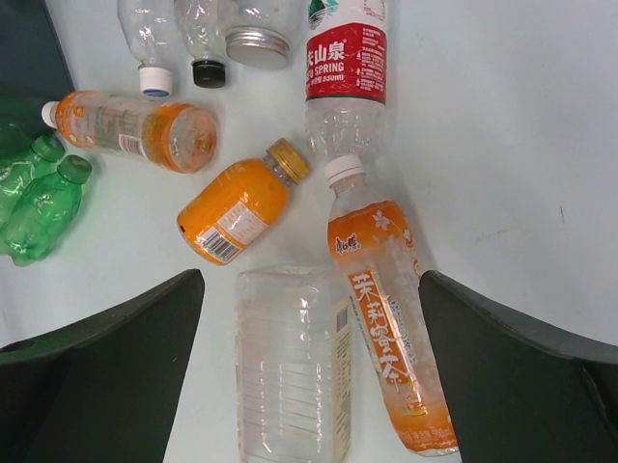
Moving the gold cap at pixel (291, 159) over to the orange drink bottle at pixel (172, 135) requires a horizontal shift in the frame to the left.
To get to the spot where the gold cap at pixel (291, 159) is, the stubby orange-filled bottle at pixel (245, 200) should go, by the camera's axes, 1.4 in to the right, 1.3 in up and 0.3 in forward.
